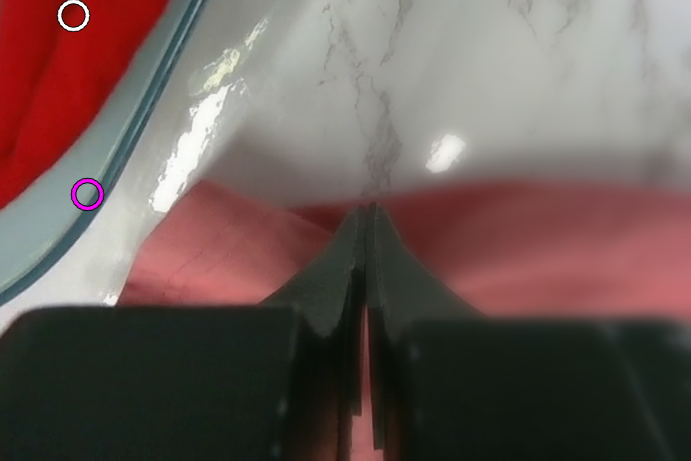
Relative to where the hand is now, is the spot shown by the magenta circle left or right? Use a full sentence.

To reach the spot shown by the magenta circle, the hand has to go left.

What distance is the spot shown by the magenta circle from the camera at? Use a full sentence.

As far as I can tell, the spot shown by the magenta circle is 80 mm from the camera.

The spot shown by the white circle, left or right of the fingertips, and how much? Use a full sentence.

With respect to the gripper tips, the lateral displacement of the spot shown by the white circle is 38 mm left.

